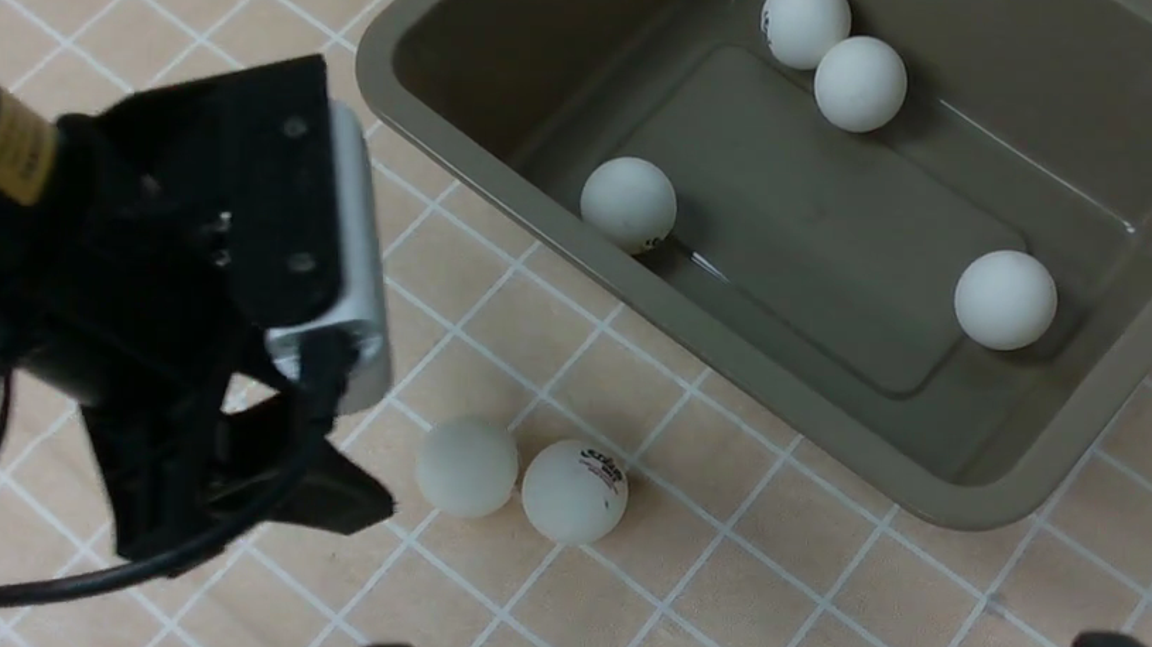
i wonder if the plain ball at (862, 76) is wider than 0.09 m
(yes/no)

No

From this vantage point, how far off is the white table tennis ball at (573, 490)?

Estimated at 0.472 m.

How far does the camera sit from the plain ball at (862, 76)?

That's 0.548 m.

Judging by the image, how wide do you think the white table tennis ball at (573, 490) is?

Best guess: 0.039 m.

